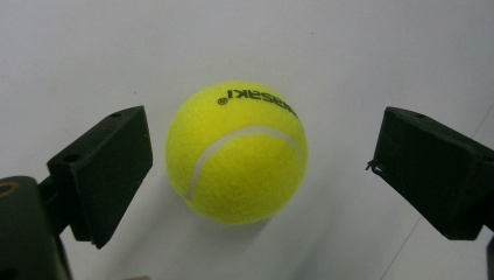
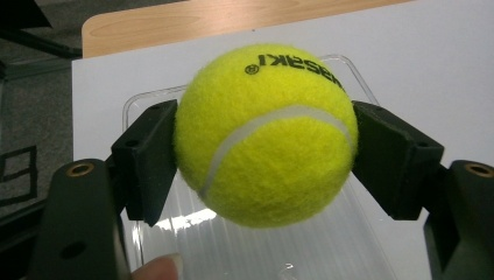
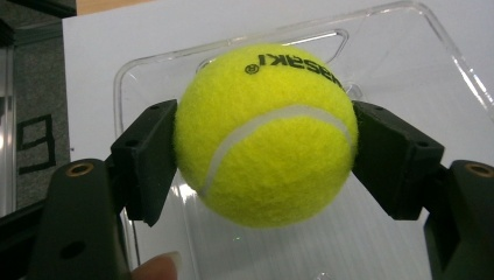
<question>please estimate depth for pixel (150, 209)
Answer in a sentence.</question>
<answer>Seen from the camera, pixel (150, 209) lies at a depth of 3.1 in.</answer>
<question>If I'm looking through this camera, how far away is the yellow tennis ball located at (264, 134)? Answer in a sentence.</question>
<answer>The depth at the yellow tennis ball located at (264, 134) is 2.4 in.</answer>
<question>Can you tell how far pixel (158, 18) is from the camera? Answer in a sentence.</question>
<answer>Pixel (158, 18) sits 8.6 in from the camera.</answer>
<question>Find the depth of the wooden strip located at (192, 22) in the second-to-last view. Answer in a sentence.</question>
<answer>Relative to the camera, the wooden strip located at (192, 22) in the second-to-last view sits at a depth of 12.8 in.</answer>
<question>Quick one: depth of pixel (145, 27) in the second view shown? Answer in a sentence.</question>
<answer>From the lens, pixel (145, 27) in the second view shown is about 12.5 in away.</answer>
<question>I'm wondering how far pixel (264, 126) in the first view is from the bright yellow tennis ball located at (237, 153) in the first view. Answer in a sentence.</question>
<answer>Taking depth into account, the bright yellow tennis ball located at (237, 153) in the first view and pixel (264, 126) in the first view are 0.6 in apart.</answer>
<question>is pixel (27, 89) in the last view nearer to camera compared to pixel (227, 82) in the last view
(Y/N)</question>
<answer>N.</answer>
